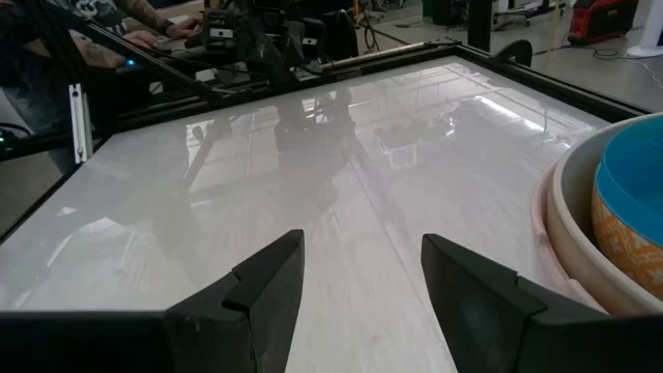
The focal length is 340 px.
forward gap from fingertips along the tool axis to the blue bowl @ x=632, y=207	1.2 inches
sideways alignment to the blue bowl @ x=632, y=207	4.5 inches to the right
